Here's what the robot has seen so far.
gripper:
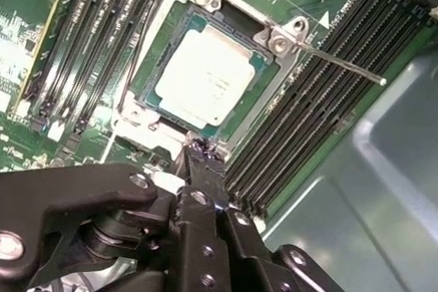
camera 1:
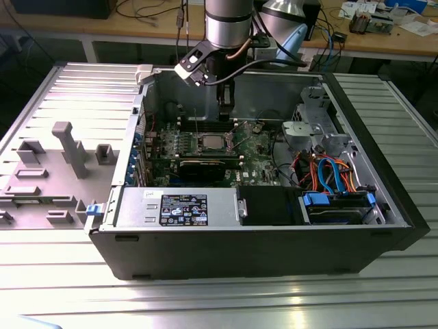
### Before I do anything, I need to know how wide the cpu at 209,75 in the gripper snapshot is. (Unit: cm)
Approximately 4.3 centimetres.

